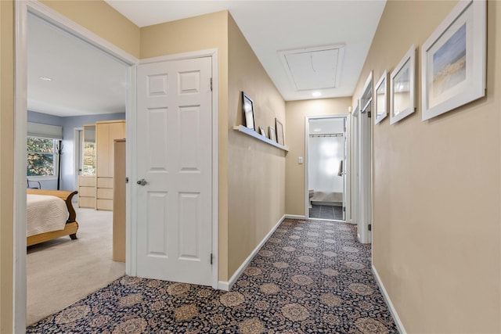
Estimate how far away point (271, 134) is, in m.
3.758
